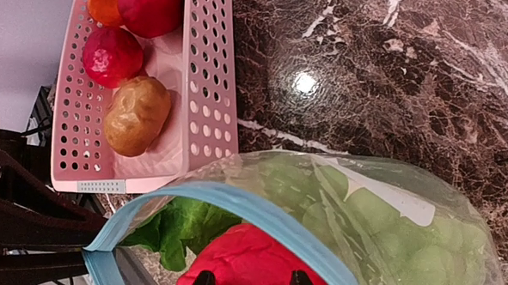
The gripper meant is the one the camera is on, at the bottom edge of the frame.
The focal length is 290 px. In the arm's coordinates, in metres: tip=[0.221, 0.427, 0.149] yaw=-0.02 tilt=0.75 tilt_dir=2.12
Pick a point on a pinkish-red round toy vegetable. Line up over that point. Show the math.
Pinkish-red round toy vegetable: at (112, 52)
Going straight down, the gripper lands at: (253, 283)
Gap right in the picture ≈ -0.209 m
Gap up in the picture ≈ 0.170 m
Picture right, in the arm's axes = (cos(yaw), sin(yaw)) = (cos(-0.02), sin(-0.02)) = (1.000, -0.020)
Picture up, in the arm's axes = (-sin(yaw), cos(yaw)) = (0.020, 1.000)
Move = gap right × picture right + gap up × picture up = -0.209 × (1.000, -0.020) + 0.170 × (0.020, 1.000) = (-0.206, 0.174) m
New position = tip + move = (0.221, 0.427) + (-0.206, 0.174) = (0.015, 0.601) m
Distance to move = √((-0.206)² + 0.174²) = 0.270 m
Lined up already (within 0.02 m)? 0.270 ≥ 0.02, so no
